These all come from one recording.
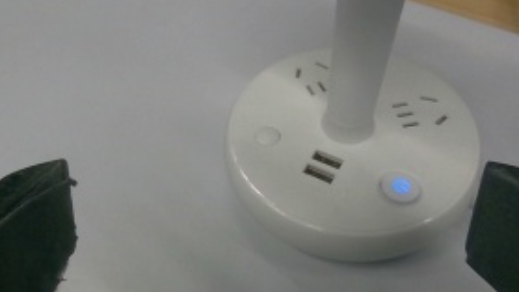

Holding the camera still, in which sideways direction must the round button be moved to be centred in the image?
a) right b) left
b) left
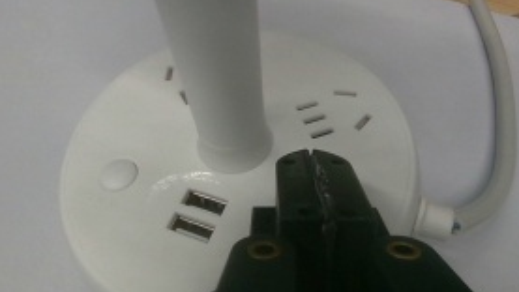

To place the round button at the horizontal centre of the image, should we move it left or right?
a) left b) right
b) right
